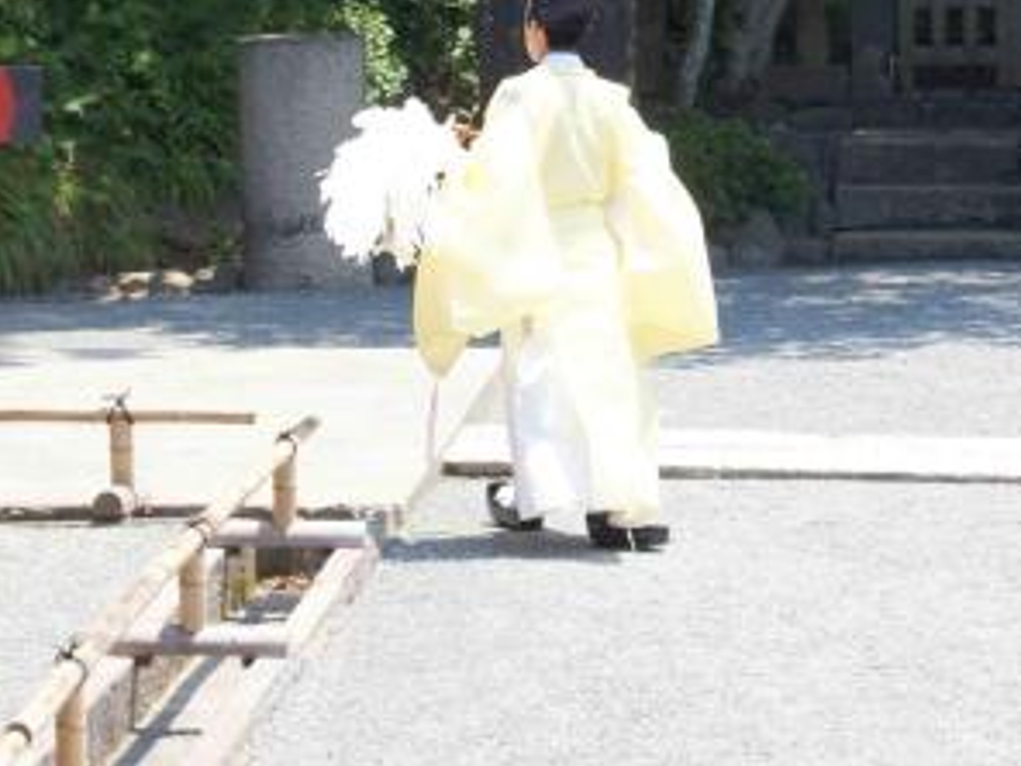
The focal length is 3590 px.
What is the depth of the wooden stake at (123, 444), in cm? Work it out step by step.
Endpoints: (122, 396), (120, 489)
Actual span: about 25.0 cm
Span in pixels = sqrt((122 - 120)^2 + (489 - 396)^2) = 93 px
Distance = focal length * actual span / span in pixels = 3590 * 25.0 / 93 = 965.1 cm
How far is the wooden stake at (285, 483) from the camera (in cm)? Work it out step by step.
Endpoints: (285, 431), (283, 535)
Actual span: about 26.4 cm
Span in pixels = sqrt((285 - 283)^2 + (535 - 431)^2) = 104 px
Distance = focal length * actual span / span in pixels = 3590 * 26.4 / 104 = 911.3 cm
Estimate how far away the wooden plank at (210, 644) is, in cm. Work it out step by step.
Endpoints: (115, 642), (290, 645)
Actual span: about 37.8 cm
Span in pixels = sqrt((290 - 115)^2 + (645 - 642)^2) = 175 px
Distance = focal length * actual span / span in pixels = 3590 * 37.8 / 175 = 775.4 cm
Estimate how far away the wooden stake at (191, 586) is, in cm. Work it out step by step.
Endpoints: (194, 553), (191, 633)
Actual span: about 17.9 cm
Span in pixels = sqrt((194 - 191)^2 + (633 - 553)^2) = 80 px
Distance = focal length * actual span / span in pixels = 3590 * 17.9 / 80 = 803.3 cm
